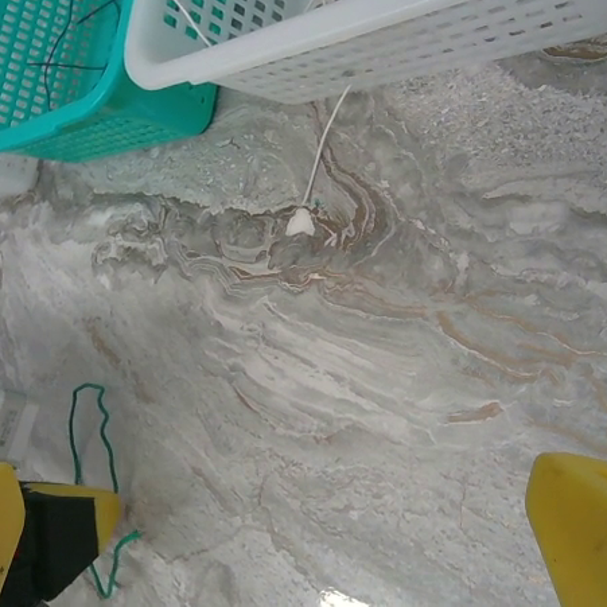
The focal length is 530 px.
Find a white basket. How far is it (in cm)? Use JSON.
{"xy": [435, 28], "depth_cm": 21.7}
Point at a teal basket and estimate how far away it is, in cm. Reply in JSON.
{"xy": [49, 92], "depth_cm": 50.6}
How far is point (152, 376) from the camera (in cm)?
37.6
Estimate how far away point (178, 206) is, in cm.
40.1
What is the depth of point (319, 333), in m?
0.29
